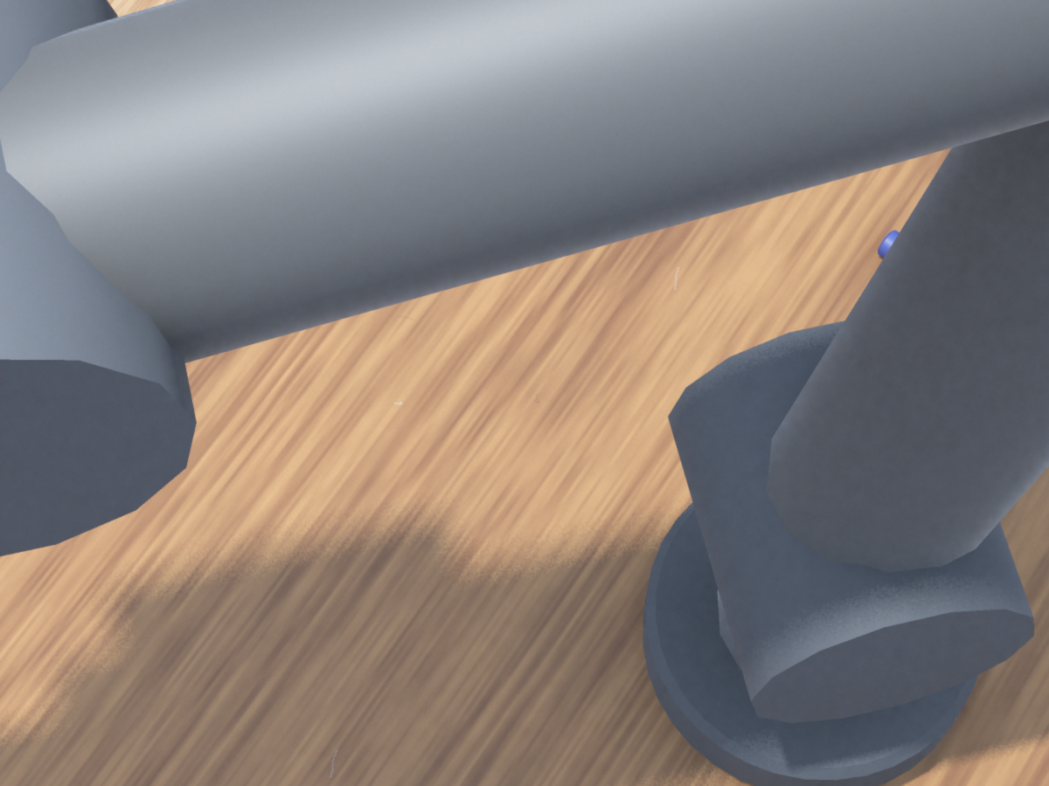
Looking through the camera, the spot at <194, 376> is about 103.6 cm away.
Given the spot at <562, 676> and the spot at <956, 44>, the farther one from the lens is the spot at <562, 676>.
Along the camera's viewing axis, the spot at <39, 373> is 49.2 cm out.
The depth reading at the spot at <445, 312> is 105.0 cm.
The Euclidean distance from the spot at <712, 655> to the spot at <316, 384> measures 22.7 cm.
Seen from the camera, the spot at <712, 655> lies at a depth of 94.2 cm.
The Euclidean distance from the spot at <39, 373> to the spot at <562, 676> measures 51.4 cm.
